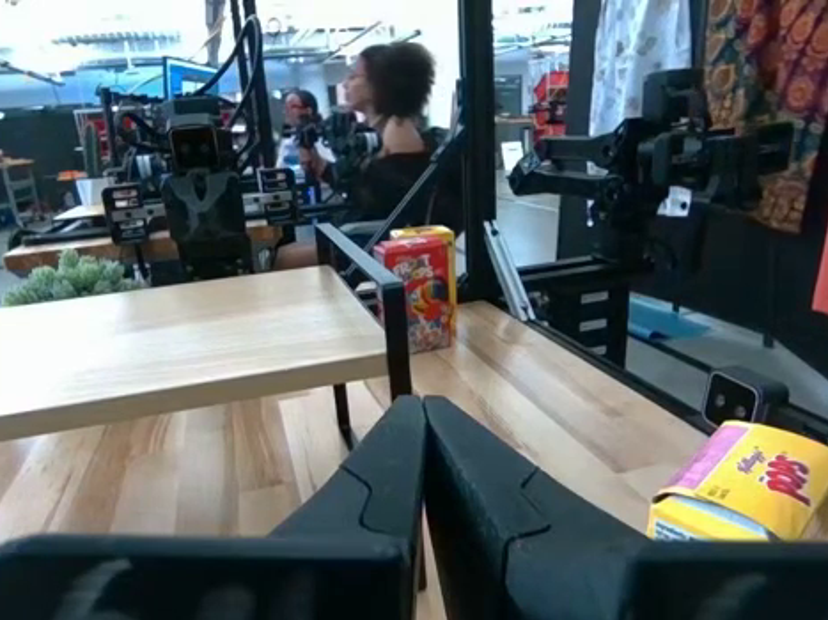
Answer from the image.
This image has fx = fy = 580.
The gripper should point straight at the yellow box at pixel column 754, row 489. How far must it move in each in-plane direction? Answer in metres. right 0.116, down 0.061
Along the direction of approach, how far does the yellow box at pixel column 754, row 489 lie ahead of the tips? Answer in metres. 0.062
